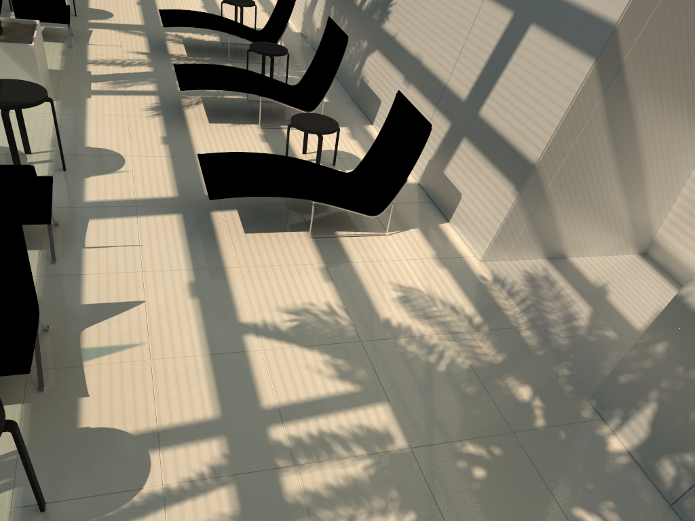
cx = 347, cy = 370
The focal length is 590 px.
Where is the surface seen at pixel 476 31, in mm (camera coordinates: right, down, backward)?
(1376, -3629, -6331)

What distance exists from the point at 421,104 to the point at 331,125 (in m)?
1.25

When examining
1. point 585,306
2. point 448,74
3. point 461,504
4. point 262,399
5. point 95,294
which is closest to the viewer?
point 461,504

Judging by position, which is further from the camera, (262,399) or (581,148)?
(581,148)

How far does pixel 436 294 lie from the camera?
5.50 metres

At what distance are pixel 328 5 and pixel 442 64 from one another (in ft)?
14.5

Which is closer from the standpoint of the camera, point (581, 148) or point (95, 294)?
point (95, 294)

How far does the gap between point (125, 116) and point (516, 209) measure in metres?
4.96

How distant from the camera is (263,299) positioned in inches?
200

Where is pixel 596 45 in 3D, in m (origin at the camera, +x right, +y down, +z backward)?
(2.04, -2.68, -4.86)

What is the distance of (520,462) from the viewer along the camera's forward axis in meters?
4.13

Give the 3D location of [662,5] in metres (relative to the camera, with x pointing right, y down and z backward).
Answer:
(2.50, -2.90, -4.70)

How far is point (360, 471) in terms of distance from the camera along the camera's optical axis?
3.88 m

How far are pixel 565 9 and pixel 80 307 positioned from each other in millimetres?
4850

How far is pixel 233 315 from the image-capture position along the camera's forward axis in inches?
191

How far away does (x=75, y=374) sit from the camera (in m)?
4.14

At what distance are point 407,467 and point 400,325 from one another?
1.52 meters

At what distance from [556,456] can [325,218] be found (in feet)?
11.4

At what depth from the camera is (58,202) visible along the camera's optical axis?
5.71 m

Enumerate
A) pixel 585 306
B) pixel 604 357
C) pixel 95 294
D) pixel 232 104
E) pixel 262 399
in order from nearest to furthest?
pixel 262 399 < pixel 95 294 < pixel 604 357 < pixel 585 306 < pixel 232 104

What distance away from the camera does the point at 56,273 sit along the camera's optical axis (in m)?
4.92

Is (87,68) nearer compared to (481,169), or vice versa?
(481,169)

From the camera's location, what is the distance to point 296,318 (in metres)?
4.94
